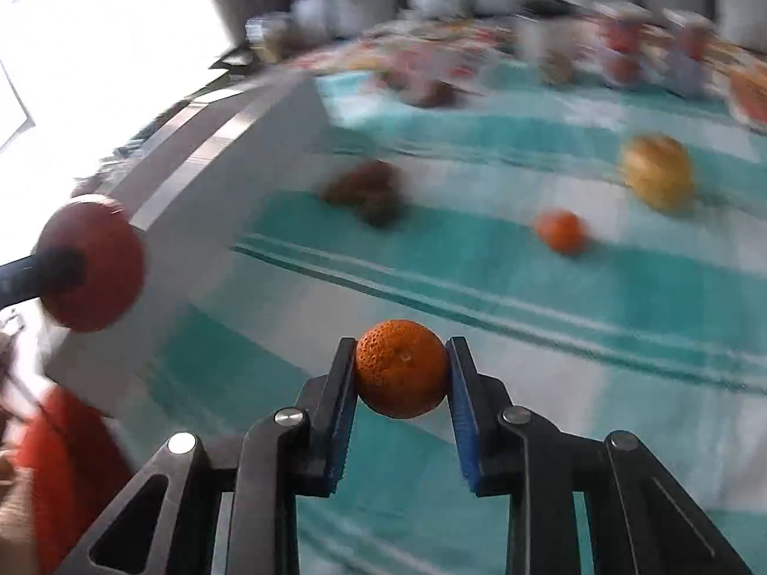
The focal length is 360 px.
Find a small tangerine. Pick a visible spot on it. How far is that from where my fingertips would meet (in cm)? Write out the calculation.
Where the fingertips would meet: at (403, 355), depth ≈ 12.9 cm
Small tangerine: at (402, 367), depth ≈ 10.5 cm
Ahead = object depth − fingertip depth = 10.5 − 12.9 = -2.4 cm
Right of the fingertips ≈ 0.0 cm
Down from the fingertips ≈ -0.3 cm
Straight-line distance = √(ahead² + right² + down²) = √((-2.4)² + 0.0² + (-0.3)²) = 2.4 cm
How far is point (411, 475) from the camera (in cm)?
17.8
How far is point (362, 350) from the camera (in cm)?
11.2
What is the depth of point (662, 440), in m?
0.143
